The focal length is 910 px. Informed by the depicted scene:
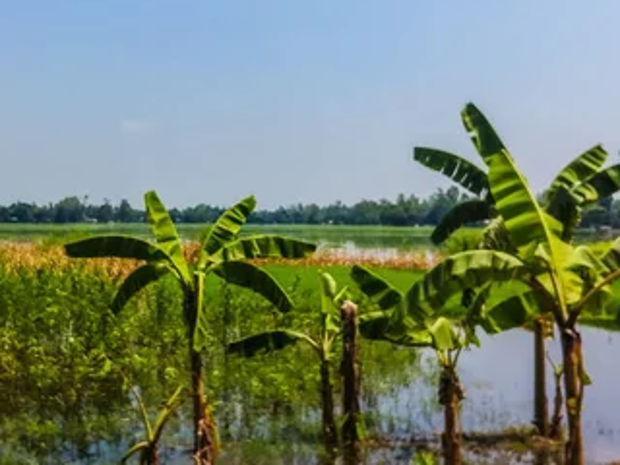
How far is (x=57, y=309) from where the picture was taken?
14387mm

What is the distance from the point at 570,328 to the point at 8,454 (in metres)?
6.32

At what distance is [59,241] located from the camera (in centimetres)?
2785

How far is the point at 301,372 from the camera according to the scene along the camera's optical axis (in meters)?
14.5

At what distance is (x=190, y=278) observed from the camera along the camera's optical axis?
9091mm

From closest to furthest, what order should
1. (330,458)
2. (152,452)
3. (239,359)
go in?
(152,452), (330,458), (239,359)

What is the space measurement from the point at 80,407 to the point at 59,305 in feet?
9.57

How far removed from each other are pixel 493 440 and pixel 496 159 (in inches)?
220

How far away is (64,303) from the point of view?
1502 centimetres

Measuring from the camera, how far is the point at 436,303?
776 centimetres

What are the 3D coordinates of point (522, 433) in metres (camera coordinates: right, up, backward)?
(2.77, -2.64, -12.43)

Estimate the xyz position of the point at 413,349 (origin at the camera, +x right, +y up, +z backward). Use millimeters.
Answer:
(1984, -2268, -18003)

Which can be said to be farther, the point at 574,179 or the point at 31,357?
the point at 31,357

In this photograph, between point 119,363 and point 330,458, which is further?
point 119,363

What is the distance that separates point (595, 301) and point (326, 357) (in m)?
4.03

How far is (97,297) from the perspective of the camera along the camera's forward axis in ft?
50.4

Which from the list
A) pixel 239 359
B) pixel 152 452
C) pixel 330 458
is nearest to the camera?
pixel 152 452

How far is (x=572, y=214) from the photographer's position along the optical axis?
10.9 m

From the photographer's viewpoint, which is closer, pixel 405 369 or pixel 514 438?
pixel 514 438

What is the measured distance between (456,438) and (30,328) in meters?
8.01

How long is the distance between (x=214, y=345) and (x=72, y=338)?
2550 mm

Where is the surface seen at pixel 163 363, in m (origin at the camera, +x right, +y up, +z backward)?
(-2.33, -2.08, -14.34)

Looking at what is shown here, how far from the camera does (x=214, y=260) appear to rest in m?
9.40
